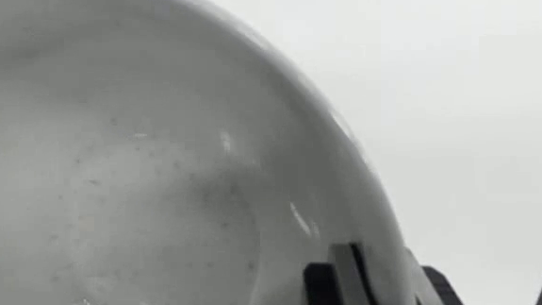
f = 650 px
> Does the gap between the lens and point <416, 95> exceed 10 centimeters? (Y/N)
Y
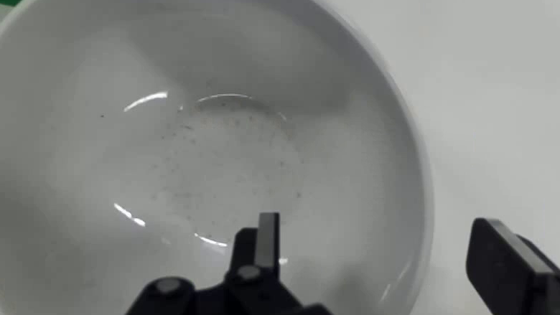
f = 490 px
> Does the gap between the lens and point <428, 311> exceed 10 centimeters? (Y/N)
Y
